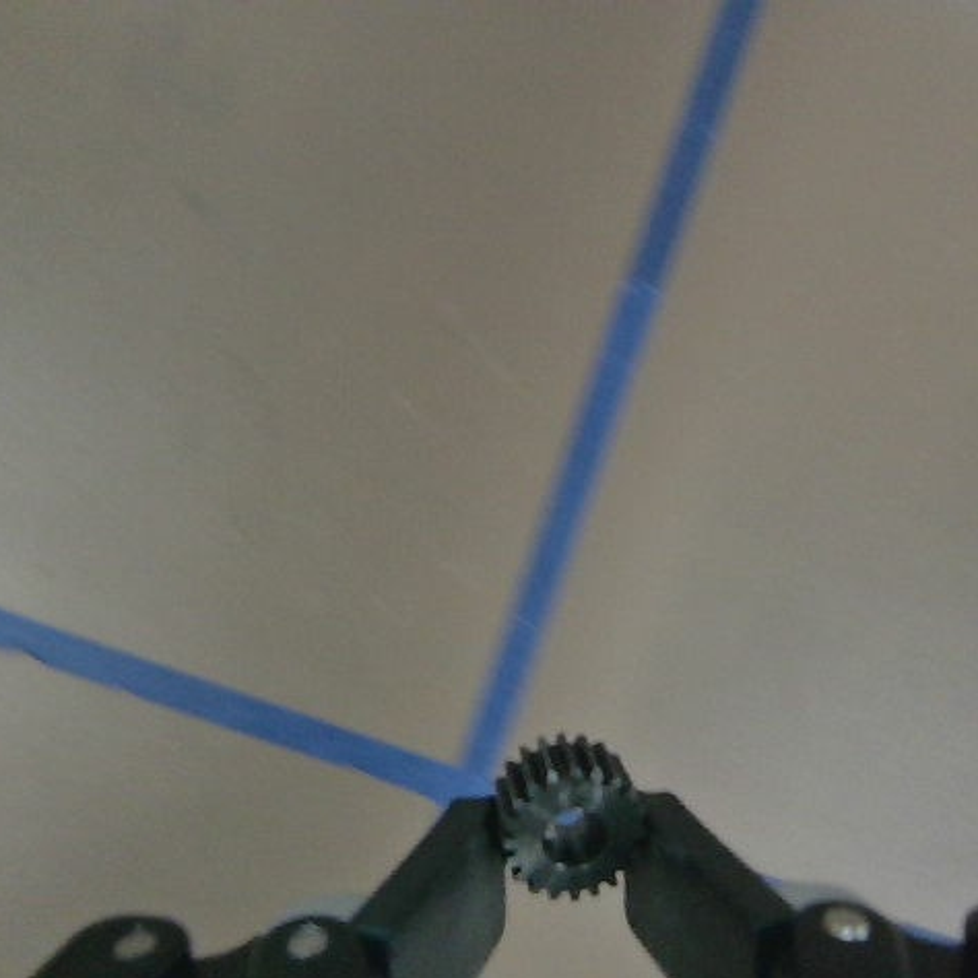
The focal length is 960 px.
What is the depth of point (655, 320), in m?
0.240
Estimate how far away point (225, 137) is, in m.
0.231
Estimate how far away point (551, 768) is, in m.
0.132
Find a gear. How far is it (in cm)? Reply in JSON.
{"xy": [570, 803], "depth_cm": 13.0}
